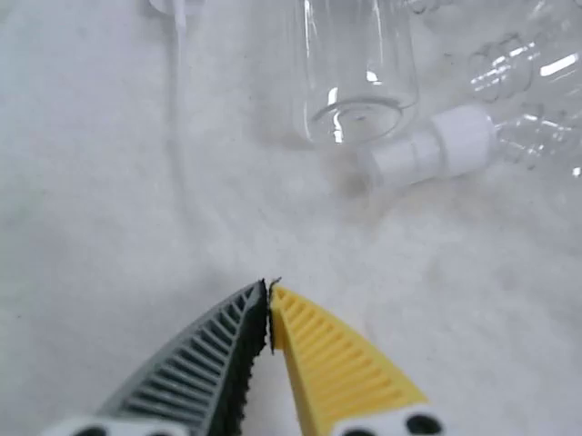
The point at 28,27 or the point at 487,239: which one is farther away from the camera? The point at 28,27
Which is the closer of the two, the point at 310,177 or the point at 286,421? The point at 286,421
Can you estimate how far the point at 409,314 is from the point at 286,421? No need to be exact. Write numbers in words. Six centimetres
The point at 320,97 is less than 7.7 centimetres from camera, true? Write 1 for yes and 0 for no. 0
